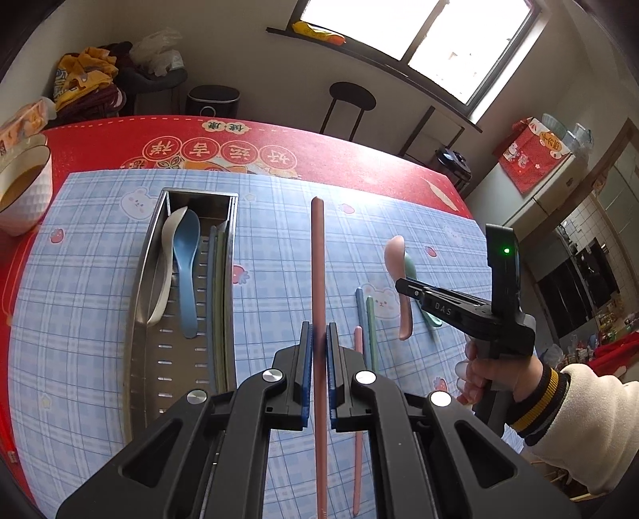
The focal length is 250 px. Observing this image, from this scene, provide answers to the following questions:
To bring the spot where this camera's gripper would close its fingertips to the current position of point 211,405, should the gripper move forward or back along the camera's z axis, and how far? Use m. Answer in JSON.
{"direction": "back", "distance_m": 0.065}

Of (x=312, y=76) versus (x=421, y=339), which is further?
(x=312, y=76)

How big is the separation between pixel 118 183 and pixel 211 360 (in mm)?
291

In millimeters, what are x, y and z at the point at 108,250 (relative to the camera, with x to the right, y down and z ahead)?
(-245, -17, 211)

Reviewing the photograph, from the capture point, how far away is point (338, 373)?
0.276ft

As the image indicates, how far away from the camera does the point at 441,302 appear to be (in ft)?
0.68

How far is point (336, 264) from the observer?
1.075 feet

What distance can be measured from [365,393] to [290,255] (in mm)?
244

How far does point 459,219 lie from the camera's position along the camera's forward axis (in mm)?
574

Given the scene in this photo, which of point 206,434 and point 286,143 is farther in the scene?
point 286,143

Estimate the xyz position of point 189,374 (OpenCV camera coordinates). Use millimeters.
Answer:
(-117, 100, 189)

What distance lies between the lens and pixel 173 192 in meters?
0.24

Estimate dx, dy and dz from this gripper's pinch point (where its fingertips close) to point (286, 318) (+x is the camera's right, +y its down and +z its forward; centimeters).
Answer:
(-3.3, 2.2, 12.9)

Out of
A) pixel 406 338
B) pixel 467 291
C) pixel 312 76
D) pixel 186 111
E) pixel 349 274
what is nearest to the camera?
pixel 406 338

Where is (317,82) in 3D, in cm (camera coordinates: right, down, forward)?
(0.1, -88.9, 95.7)

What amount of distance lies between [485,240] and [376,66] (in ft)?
3.29

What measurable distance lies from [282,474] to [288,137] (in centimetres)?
56.1

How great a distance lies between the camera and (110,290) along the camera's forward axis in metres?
0.19

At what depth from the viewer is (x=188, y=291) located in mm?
214

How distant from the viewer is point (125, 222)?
0.782ft

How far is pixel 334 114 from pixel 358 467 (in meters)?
1.35

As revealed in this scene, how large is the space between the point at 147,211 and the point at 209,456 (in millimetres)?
307

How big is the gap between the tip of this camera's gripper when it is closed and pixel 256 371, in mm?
123

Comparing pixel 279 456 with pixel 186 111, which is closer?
pixel 279 456

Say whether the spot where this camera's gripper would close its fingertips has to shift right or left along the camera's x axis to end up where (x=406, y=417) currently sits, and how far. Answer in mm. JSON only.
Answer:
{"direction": "right", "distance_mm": 26}

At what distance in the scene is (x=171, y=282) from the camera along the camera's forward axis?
21.5cm

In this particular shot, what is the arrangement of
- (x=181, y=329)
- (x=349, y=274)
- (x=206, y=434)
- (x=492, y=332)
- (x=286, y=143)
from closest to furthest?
(x=206, y=434)
(x=492, y=332)
(x=181, y=329)
(x=349, y=274)
(x=286, y=143)
